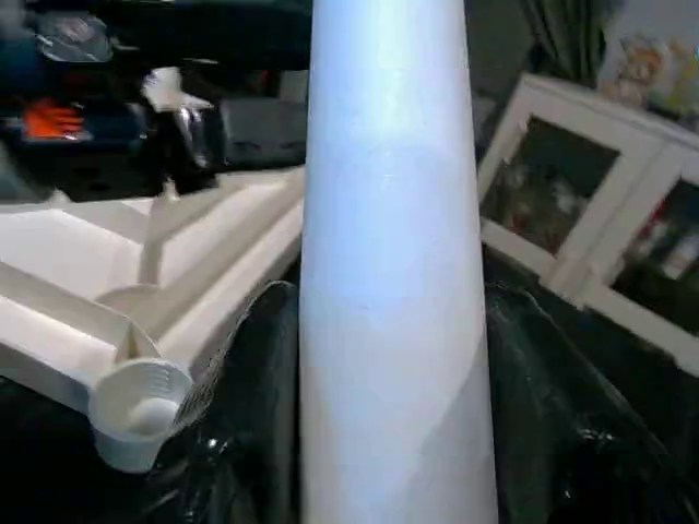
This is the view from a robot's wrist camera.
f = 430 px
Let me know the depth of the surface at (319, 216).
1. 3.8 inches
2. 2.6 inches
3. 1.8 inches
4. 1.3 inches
1
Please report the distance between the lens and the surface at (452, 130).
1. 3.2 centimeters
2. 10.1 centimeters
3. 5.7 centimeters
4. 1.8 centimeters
2
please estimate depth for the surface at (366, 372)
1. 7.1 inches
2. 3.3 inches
2
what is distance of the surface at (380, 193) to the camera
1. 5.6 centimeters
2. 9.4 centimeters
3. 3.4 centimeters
2
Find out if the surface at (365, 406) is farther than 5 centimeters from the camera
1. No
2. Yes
2
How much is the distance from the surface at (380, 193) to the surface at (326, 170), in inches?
0.6 inches
